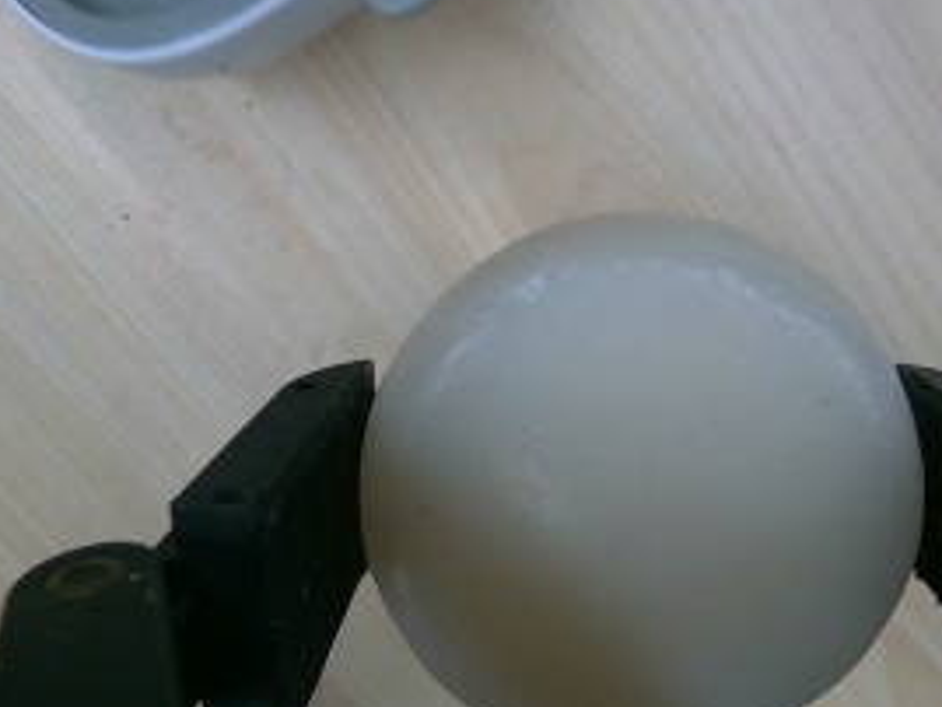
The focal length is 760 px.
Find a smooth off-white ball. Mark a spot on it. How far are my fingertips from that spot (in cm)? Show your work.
Where the fingertips would meet: at (622, 407), depth: about 11.2 cm
Smooth off-white ball: at (642, 477), depth: about 8.0 cm
Forward = object depth - fingertip depth = 8.0 - 11.2 = -3.2 cm
Right of the fingertips: about 0.0 cm
Down from the fingertips: about 0.5 cm
Distance = sqrt(forward^2 + right^2 + down^2) = sqrt((-3.2)^2 + 0.0^2 + 0.5^2) = 3.2 cm
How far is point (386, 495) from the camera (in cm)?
8.4
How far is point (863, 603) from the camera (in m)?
0.084
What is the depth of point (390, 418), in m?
0.083
